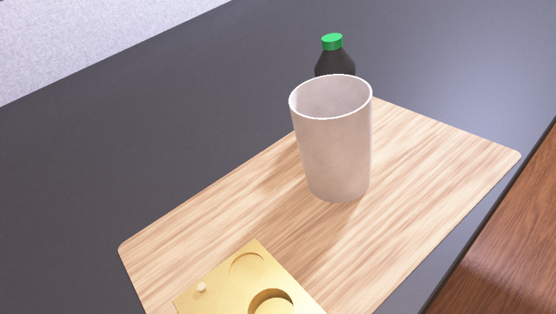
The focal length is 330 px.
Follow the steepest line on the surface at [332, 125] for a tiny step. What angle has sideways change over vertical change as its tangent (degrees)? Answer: Approx. 0°.
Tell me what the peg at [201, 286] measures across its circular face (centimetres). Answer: Approx. 0.9 cm.
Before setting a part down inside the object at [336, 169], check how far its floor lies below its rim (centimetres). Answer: Approx. 13.8 cm.
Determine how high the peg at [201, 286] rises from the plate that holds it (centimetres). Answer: Approx. 0.6 cm.
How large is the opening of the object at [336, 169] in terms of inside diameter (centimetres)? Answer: Approx. 9.1 cm.
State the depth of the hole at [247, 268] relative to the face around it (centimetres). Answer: Approx. 0.4 cm.
